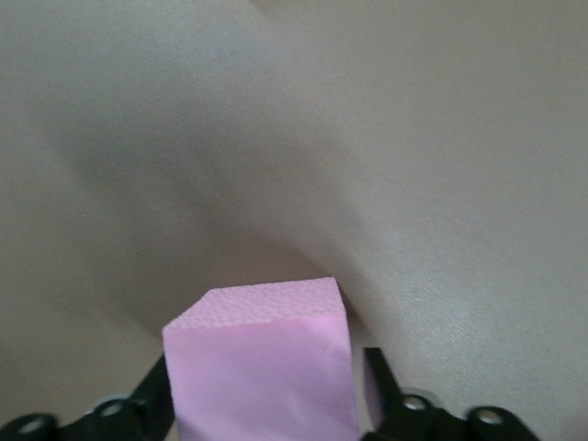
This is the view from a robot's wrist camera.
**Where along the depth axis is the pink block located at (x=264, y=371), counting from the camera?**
4.5 inches

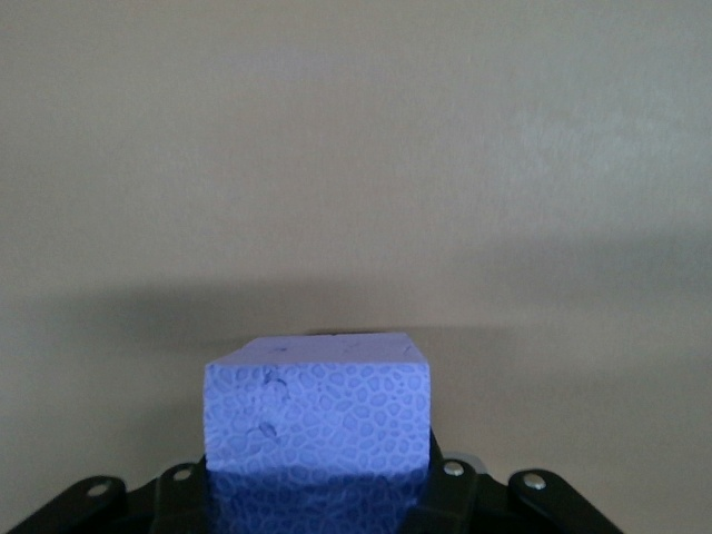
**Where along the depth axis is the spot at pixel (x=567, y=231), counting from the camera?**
7.4 inches

